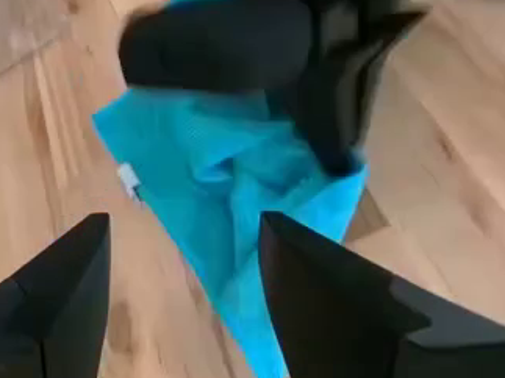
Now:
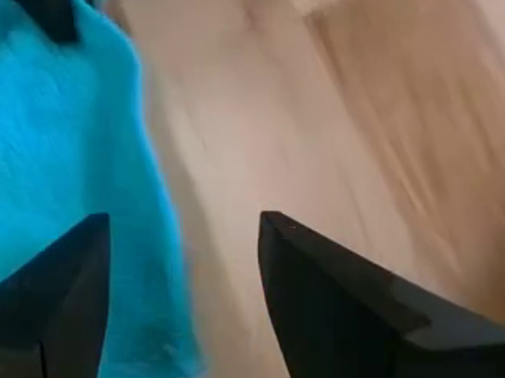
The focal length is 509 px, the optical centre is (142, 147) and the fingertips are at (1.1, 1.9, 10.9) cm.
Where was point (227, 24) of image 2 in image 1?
[459, 221]
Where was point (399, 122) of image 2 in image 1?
out of view
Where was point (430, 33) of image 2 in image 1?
out of view
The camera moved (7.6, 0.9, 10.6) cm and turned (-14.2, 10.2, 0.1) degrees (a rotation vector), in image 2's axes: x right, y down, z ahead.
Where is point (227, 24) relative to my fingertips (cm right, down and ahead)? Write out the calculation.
Same point in image 1: (459, 221)
Lens distortion: small
Corrected for the turn = (459, 221) rotated by (14.2, -10.2, -0.1) degrees = (343, 92)
Disparity in x = 343 - 227 = 116 px
Pixels from centre = 343 - 142 = 201 px
Depth = (focal length * move right - pixels from centre * move ahead) / disparity = (509 * 7.6 - 201 * 10.6) / 116 = (3868.4 - 2130.6) / 116 = 1737.8 / 116 = 15.0 cm
Right of the camera = (x - centre x) * depth / focal length = (227 - 142) * 15.0 / 509 = 2.5 cm
Down from the camera = (y - centre y) * depth / focal length = (24 - 147) * 15.0 / 509 = -3.6 cm
Offset = (right, down, depth) - fingertips = (2.5, -3.6, 15.0) - (1.1, 1.9, 10.9) = (1.4, -5.5, 4.1) cm
Would closing now pinch that exact spot? no
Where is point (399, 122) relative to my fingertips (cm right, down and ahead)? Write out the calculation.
Same point in image 1: out of view, so can't triangulate
Estimated depth ~ 12.4 cm
Right of the camera = (x - centre x) * depth / focal length = (399 - 142) * 12.4 / 509 = 6.3 cm
Down from the camera = (y - centre y) * depth / focal length = (122 - 147) * 12.4 / 509 = -0.6 cm
Offset = (right, down, depth) - fingertips = (6.3, -0.6, 12.4) - (1.1, 1.9, 10.9) = (5.2, -2.5, 1.5) cm
Would closing now pinch that exact spot? no
